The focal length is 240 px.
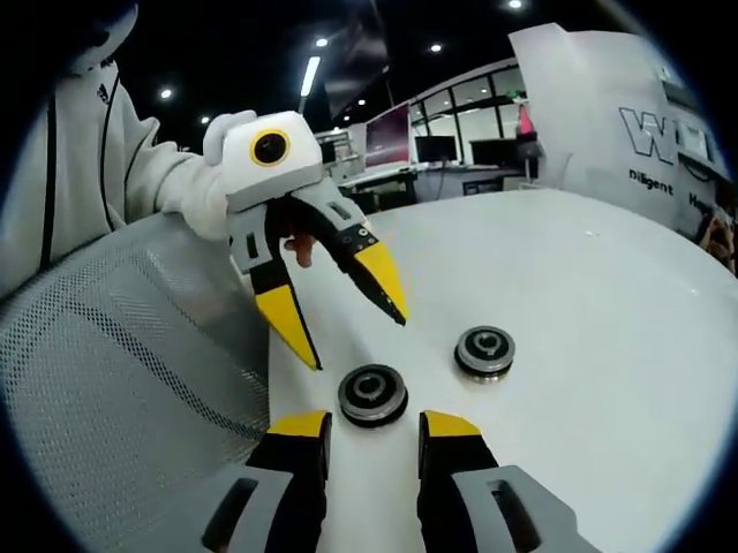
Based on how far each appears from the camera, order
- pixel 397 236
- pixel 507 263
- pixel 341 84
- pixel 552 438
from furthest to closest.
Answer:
pixel 341 84 → pixel 397 236 → pixel 507 263 → pixel 552 438

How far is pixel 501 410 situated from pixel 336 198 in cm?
17.8

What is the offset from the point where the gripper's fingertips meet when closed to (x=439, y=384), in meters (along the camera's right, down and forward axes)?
(0.042, 0.000, 0.028)

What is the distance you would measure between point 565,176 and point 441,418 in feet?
8.22

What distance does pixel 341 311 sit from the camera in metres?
0.25

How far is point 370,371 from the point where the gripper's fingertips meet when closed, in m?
0.03

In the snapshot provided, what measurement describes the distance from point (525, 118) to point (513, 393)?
2585 millimetres

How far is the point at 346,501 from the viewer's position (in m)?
0.09

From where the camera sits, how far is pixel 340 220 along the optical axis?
0.15 metres

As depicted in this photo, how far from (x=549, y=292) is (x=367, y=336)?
0.20m

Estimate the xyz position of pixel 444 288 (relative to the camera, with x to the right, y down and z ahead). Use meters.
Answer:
(0.079, -0.005, 0.258)

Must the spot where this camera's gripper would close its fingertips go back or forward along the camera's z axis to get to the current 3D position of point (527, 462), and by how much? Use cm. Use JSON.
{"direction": "back", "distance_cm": 3.8}

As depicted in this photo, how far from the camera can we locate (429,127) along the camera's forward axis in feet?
12.23

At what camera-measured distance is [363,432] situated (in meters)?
0.13

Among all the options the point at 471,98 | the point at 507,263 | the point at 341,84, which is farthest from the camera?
the point at 471,98

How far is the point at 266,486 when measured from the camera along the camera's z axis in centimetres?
4.5

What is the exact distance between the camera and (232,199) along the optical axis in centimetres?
14.1

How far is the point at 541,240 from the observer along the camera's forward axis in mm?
333

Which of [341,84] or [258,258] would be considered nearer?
[258,258]

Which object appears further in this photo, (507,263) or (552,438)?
(507,263)

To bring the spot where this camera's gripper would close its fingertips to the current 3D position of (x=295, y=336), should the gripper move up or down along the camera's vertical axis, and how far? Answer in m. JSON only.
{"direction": "up", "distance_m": 0.039}

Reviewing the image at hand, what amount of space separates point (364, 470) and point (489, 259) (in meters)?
0.29

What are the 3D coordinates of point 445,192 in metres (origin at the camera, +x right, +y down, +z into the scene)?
(0.685, -0.930, 2.062)

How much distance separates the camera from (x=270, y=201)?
0.16 meters

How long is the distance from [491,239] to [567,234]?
177mm

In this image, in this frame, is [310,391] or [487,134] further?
[487,134]

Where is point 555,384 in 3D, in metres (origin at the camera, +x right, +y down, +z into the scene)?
(0.126, 0.063, 0.124)
